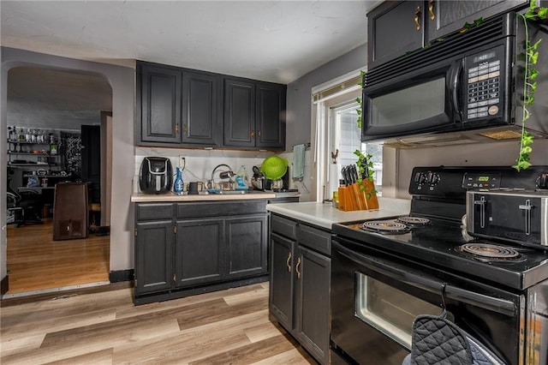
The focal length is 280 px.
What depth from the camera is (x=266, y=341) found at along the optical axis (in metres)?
1.95

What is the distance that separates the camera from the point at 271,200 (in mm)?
2959

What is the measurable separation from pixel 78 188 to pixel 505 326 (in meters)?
5.74

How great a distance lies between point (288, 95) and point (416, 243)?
2.76m

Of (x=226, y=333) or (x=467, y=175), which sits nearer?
(x=467, y=175)

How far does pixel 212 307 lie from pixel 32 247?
141 inches

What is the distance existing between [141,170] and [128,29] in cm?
124

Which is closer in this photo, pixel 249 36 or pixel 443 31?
pixel 443 31

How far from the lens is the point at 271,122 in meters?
3.44

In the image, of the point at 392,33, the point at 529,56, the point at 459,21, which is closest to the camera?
the point at 529,56

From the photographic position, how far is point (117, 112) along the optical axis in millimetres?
2963

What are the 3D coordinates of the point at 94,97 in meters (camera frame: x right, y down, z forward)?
(-2.88, -1.37, 4.54)

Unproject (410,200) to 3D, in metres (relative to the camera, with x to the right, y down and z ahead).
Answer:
(0.86, 0.12, 1.78)

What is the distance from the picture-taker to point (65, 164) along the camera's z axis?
7.66 metres

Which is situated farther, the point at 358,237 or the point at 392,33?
the point at 392,33

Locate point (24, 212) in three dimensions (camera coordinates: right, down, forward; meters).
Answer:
(-5.37, 0.65, 6.07)

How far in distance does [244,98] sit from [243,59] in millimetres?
602

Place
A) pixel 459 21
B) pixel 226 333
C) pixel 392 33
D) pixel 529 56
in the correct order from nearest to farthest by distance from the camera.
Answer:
pixel 529 56
pixel 459 21
pixel 392 33
pixel 226 333

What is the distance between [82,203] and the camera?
4.88 metres

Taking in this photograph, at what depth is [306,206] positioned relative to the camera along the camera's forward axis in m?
2.16

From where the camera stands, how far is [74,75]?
11.7 feet

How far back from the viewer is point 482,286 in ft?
2.70

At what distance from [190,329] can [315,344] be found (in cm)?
99
